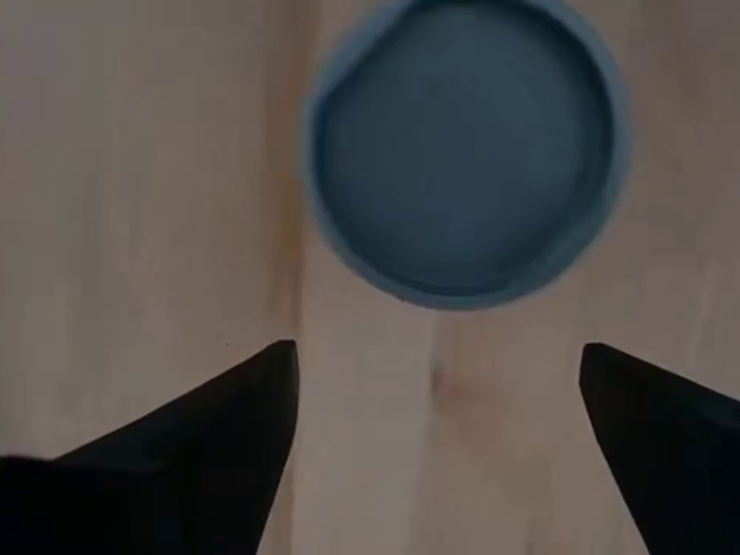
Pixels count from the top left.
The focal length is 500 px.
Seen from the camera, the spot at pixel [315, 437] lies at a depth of 18 centimeters.
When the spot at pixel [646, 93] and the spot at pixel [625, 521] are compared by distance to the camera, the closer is the spot at pixel [646, 93].
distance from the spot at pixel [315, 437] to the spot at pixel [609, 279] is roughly 12 centimeters
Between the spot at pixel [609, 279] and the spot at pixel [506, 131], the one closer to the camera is the spot at pixel [506, 131].
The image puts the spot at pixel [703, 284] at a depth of 17 centimeters.
